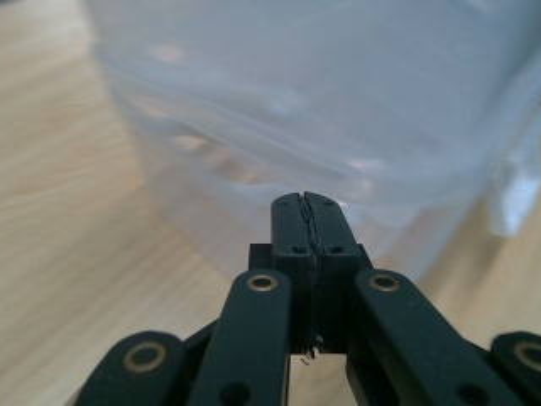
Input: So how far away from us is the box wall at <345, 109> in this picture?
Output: Approximately 35.2 cm
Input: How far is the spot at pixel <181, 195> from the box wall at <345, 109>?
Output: Approximately 18.0 cm
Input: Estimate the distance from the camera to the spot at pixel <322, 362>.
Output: Approximately 21.8 cm
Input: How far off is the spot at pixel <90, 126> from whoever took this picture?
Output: Approximately 30.1 cm
